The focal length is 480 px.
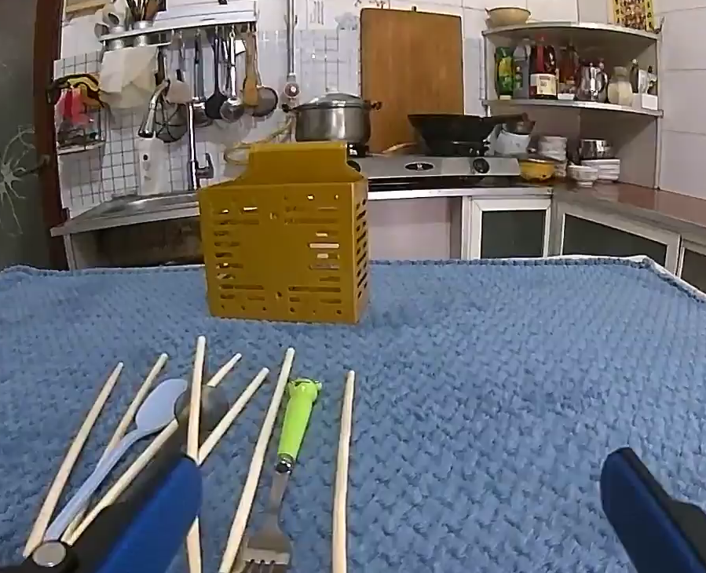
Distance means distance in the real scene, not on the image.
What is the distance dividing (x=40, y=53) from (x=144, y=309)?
170.1cm

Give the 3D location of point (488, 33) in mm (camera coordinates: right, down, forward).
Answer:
(555, -1093, 1811)

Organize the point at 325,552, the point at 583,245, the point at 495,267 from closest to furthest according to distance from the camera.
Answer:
the point at 325,552 → the point at 495,267 → the point at 583,245

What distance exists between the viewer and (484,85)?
1918 millimetres

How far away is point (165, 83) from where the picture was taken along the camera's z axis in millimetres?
1411

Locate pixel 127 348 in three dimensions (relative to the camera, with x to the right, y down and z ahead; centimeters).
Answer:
(-21.0, 5.4, 41.1)

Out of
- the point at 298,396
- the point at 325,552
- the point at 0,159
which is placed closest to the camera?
the point at 325,552

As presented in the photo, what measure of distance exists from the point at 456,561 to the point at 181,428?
0.188m

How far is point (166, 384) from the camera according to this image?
1.085 feet

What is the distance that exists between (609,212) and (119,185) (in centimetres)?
171.3

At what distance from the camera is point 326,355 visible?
39.1 cm

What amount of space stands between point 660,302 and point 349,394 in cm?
38.9

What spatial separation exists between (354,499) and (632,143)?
201.8 centimetres

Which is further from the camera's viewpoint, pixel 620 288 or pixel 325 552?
pixel 620 288

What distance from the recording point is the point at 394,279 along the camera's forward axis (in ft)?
1.898

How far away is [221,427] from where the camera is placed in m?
0.288

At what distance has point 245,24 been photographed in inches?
62.80

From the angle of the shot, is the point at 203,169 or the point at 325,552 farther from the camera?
the point at 203,169

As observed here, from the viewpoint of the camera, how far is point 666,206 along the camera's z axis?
1.131 metres

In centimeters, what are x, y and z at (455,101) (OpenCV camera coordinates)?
(41.5, -77.6, 188.5)

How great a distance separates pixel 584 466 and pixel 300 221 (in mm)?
309

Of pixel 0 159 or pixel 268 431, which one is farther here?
pixel 0 159

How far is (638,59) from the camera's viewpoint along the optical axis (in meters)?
1.568
